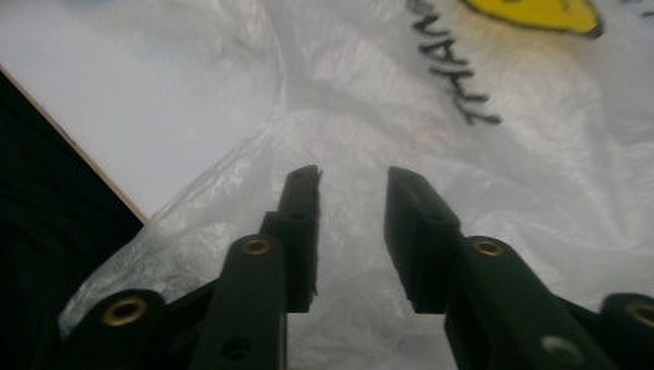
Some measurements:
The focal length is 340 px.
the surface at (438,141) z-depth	16.2 cm.
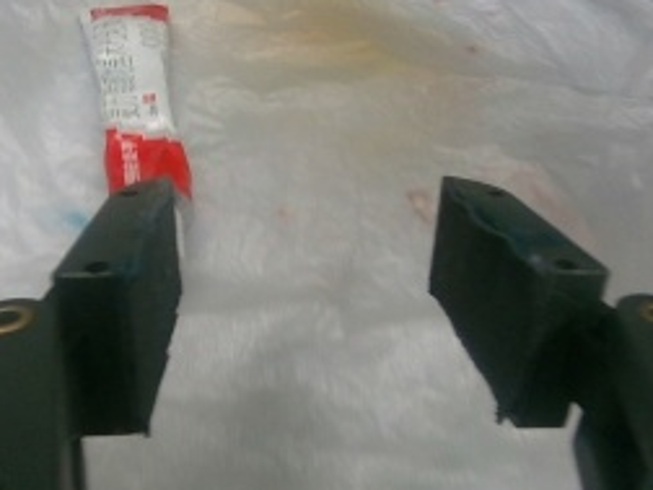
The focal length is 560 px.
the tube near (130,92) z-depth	17.0 cm.
